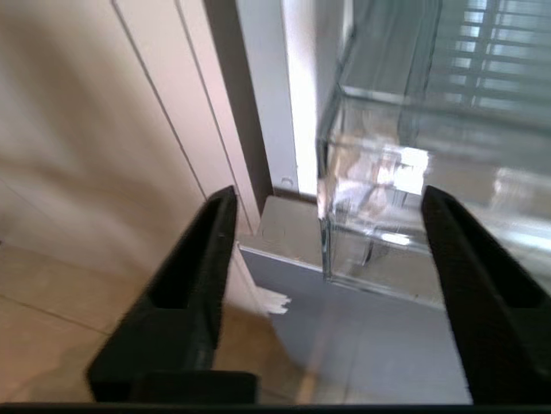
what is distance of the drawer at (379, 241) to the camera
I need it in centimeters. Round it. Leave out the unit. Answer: 31
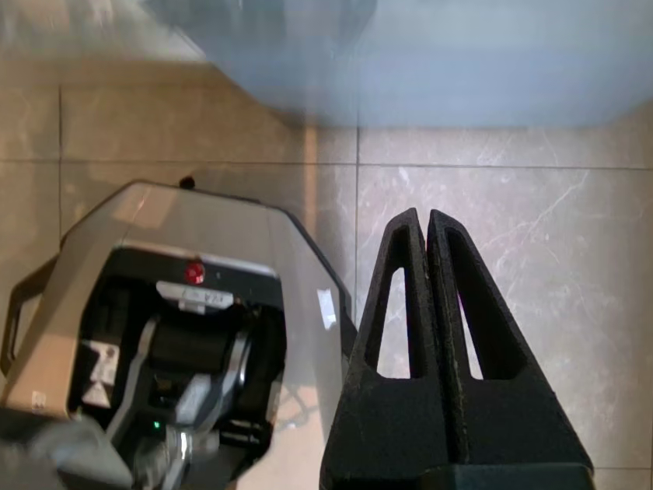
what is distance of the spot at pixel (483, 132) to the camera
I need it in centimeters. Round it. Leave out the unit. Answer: 98
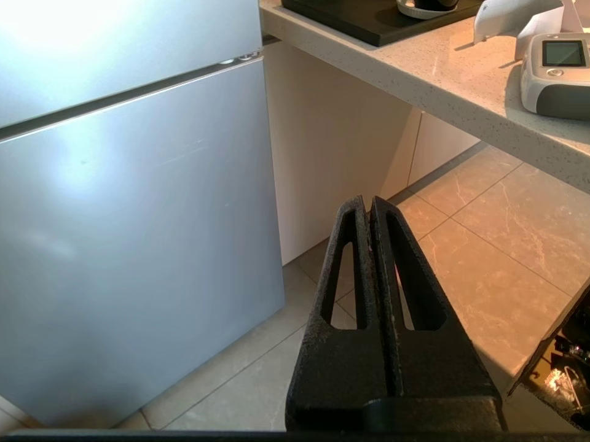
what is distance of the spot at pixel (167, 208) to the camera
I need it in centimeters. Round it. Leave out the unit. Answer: 75
